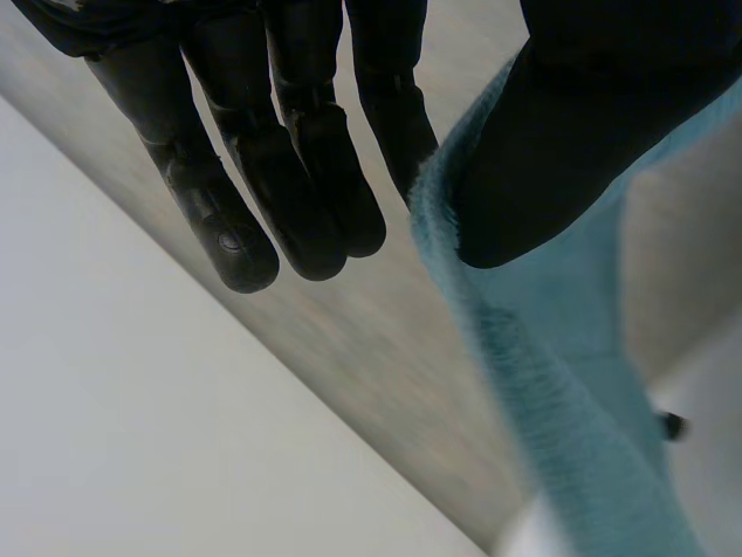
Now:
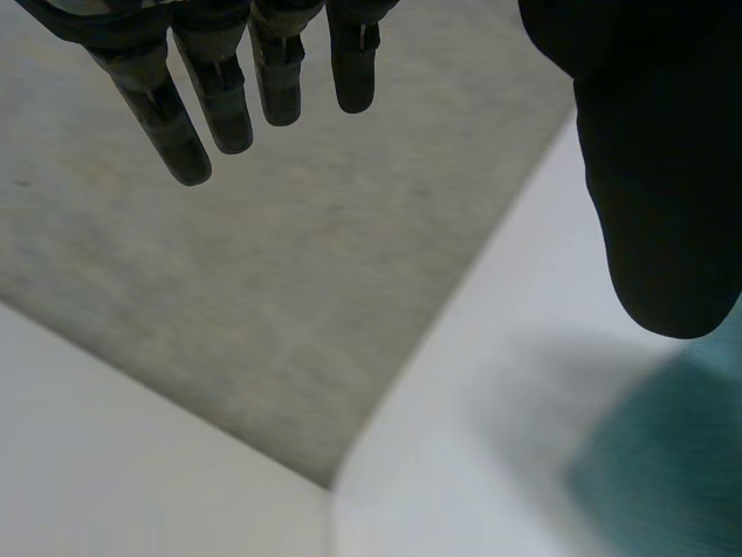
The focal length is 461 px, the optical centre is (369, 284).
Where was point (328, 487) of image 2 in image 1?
[489, 553]
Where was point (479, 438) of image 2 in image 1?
out of view
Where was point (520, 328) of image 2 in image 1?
out of view
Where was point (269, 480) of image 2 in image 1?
[444, 536]
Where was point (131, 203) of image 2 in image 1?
[362, 268]
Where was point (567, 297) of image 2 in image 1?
out of view
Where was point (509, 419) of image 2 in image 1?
out of view
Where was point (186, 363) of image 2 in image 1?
[382, 411]
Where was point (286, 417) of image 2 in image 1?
[460, 478]
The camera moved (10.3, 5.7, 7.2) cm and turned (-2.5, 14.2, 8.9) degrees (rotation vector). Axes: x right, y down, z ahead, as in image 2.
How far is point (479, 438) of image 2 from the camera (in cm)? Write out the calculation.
Match in image 1: out of view, so can't triangulate
Depth by eye ≈ 32.2 cm
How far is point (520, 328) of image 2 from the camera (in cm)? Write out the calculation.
Match in image 1: out of view, so can't triangulate
Depth by eye ≈ 36.1 cm
